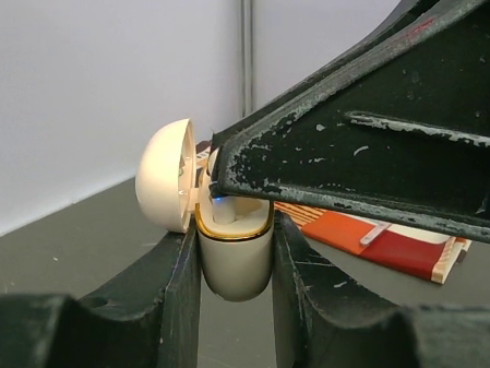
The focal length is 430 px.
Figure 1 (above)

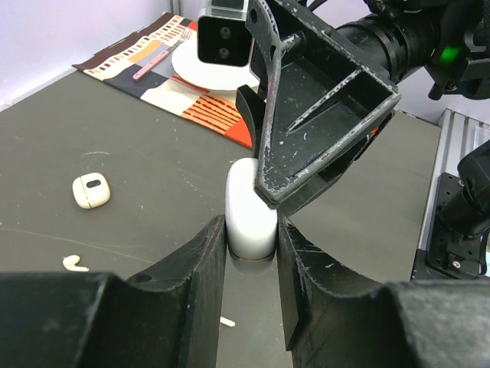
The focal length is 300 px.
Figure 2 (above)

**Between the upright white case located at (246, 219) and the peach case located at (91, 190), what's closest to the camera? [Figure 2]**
The upright white case.

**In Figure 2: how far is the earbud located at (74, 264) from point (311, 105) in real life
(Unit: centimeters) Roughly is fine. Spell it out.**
Thirty-five centimetres.

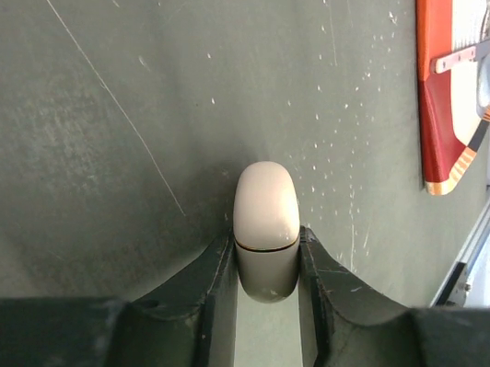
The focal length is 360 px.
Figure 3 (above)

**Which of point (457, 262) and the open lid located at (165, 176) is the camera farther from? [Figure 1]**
Point (457, 262).

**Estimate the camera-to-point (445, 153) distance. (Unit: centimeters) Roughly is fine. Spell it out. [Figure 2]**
Fifty-seven centimetres.

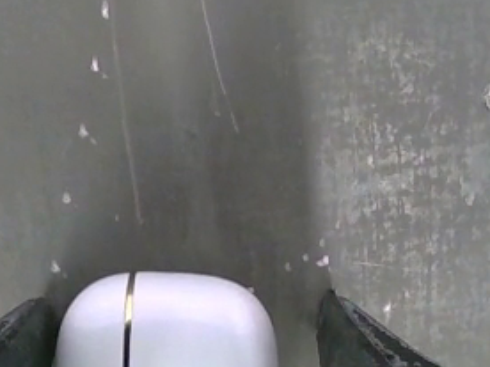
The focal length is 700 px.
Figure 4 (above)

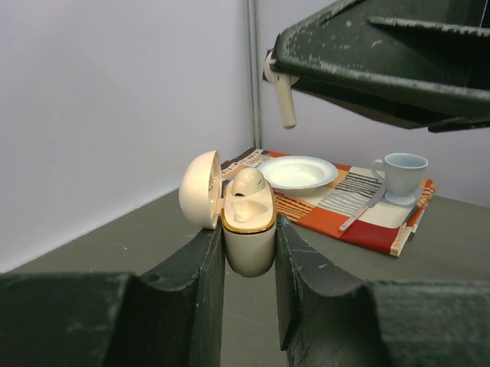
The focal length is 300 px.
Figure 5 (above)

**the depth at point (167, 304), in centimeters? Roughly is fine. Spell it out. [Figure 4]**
Thirteen centimetres.

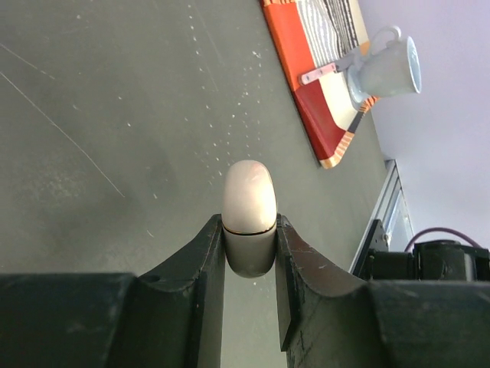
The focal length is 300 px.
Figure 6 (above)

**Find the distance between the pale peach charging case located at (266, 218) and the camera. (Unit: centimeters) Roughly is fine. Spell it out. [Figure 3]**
Twelve centimetres.

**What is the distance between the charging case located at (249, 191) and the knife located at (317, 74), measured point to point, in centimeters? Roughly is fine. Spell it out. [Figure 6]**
Thirty-two centimetres.

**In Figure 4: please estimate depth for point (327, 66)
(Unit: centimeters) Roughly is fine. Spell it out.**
Fourteen centimetres.

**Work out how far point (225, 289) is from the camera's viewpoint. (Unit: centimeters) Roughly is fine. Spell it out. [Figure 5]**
Forty-eight centimetres.

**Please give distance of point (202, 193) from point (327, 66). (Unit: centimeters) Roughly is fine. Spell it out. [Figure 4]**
Four centimetres.

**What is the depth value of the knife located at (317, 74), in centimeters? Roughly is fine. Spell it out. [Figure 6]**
Thirty-nine centimetres.

